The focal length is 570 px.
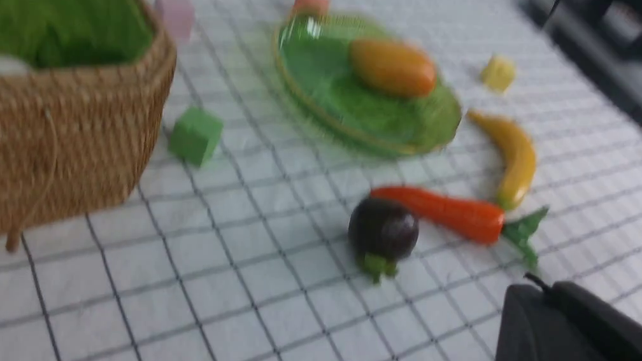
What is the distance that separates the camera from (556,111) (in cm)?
88.6

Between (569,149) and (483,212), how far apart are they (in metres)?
0.306

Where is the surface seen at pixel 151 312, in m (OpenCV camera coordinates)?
(-0.123, 0.096, 0.417)

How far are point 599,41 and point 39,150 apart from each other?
4.671ft

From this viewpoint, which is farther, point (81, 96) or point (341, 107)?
point (341, 107)

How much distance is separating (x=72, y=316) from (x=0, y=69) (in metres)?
0.201

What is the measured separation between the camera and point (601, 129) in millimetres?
895

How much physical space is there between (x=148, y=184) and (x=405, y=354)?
0.261 m

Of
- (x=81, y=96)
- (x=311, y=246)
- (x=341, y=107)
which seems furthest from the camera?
(x=341, y=107)

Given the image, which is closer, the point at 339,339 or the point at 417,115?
the point at 339,339

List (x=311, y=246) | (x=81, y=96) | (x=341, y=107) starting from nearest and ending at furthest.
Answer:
(x=81, y=96)
(x=311, y=246)
(x=341, y=107)

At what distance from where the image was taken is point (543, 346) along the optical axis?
0.088 metres

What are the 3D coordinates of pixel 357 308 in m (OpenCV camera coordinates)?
(0.031, 0.108, 0.486)

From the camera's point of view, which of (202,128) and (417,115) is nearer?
(202,128)

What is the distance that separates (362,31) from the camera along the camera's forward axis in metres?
0.767

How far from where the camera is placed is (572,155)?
0.807 meters

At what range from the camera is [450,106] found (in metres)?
0.715

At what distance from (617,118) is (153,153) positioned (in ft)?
2.512

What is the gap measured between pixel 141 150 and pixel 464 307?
0.316 metres

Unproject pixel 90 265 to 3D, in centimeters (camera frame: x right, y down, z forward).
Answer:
(-17.1, 6.3, 42.6)

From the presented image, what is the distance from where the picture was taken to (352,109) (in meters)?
0.691

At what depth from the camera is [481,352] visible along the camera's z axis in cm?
49.9

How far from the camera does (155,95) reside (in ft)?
1.321
